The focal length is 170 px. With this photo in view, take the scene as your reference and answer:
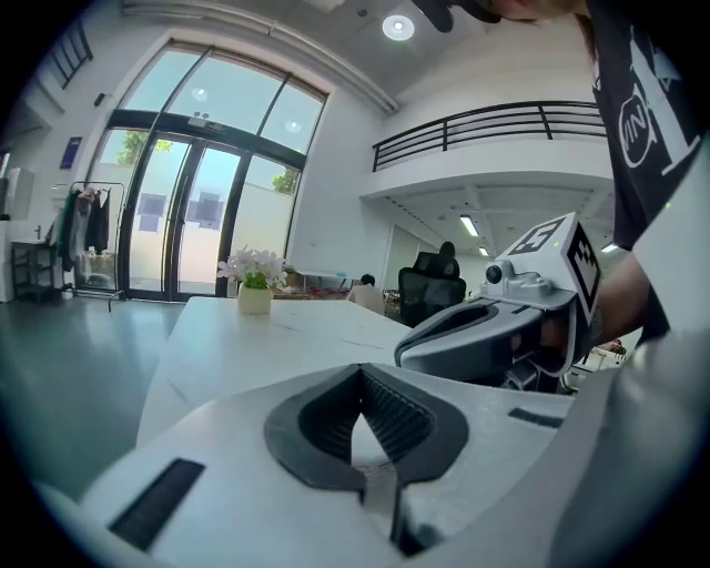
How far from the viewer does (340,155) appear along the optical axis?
2.828 m

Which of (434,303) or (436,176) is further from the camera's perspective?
(436,176)

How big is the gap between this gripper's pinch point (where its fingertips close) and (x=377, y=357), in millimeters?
287

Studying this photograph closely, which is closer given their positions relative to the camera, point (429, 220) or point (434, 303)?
point (434, 303)

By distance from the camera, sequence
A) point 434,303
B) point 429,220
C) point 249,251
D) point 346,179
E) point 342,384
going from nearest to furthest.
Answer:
point 342,384 < point 249,251 < point 434,303 < point 346,179 < point 429,220

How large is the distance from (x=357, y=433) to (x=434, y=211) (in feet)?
14.816

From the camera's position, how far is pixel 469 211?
301.5cm

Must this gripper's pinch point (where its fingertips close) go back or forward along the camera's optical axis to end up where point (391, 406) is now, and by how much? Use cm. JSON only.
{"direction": "back", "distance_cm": 3.8}

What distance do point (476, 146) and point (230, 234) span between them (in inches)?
150.27

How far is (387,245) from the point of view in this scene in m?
4.079

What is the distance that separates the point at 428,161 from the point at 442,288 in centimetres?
231.1

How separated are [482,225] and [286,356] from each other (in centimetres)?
500.3

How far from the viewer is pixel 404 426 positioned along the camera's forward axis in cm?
6.5

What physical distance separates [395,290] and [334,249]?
2.234 m

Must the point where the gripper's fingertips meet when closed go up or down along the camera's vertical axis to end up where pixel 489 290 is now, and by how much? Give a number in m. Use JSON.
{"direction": "up", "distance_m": 0.046}

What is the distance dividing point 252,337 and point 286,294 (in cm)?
177.1

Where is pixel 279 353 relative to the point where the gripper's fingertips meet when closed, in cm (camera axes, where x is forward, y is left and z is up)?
(19.6, 16.5, -9.0)

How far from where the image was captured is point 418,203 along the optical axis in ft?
11.790

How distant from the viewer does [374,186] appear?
310.3 cm

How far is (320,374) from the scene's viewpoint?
9.0 cm

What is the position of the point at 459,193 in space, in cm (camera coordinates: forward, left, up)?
(264.3, -193.2, 167.5)

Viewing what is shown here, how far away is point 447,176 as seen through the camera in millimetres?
2010

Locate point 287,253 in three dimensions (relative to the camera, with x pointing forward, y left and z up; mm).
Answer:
(2721, 1175, 499)

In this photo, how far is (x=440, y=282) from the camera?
3.841ft

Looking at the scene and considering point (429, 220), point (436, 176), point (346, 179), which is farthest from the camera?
point (429, 220)

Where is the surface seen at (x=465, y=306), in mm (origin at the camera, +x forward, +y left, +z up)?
(144, -104, -23)

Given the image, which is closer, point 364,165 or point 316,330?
point 316,330
